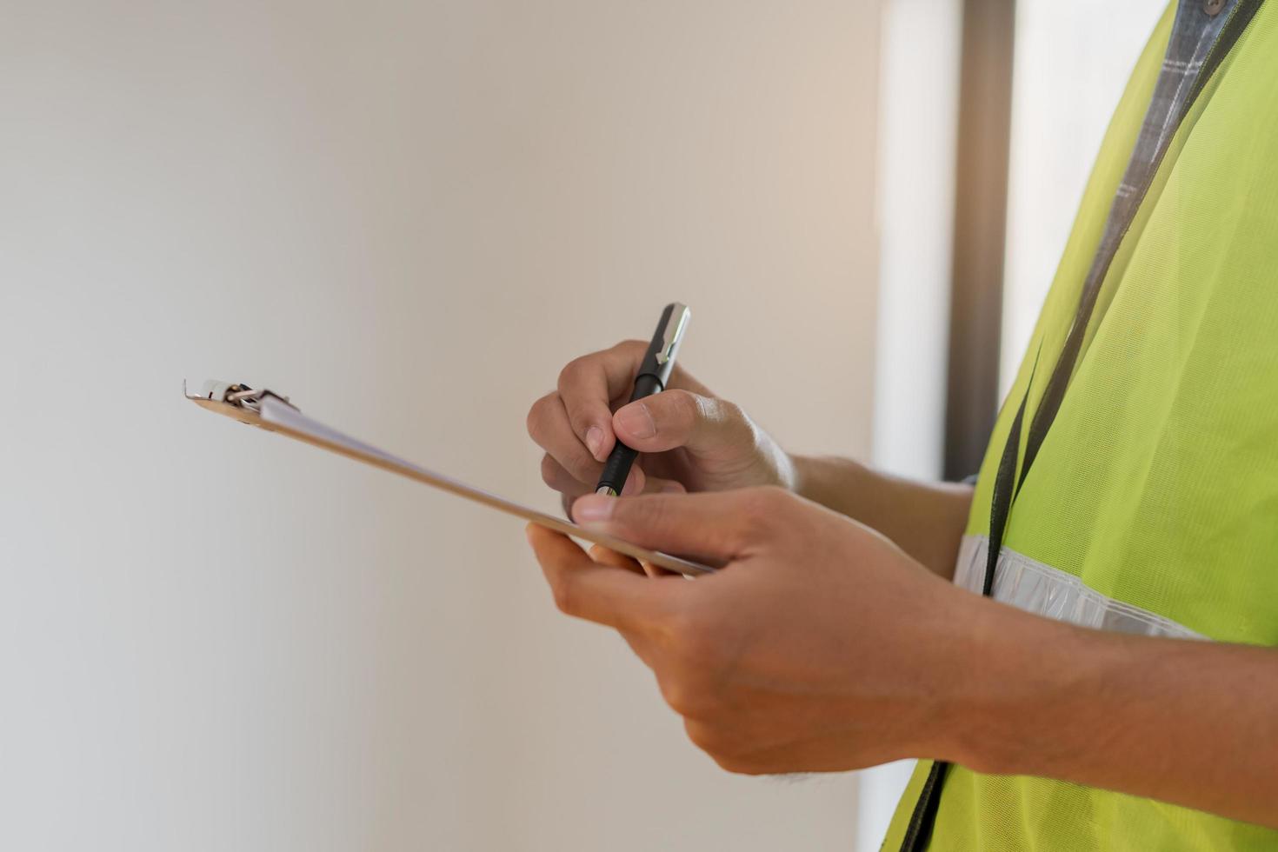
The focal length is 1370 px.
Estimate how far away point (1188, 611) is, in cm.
58.2
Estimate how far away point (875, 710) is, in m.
0.528
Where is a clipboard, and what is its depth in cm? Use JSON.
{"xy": [358, 449], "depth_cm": 50.8}
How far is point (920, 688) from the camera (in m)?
0.523
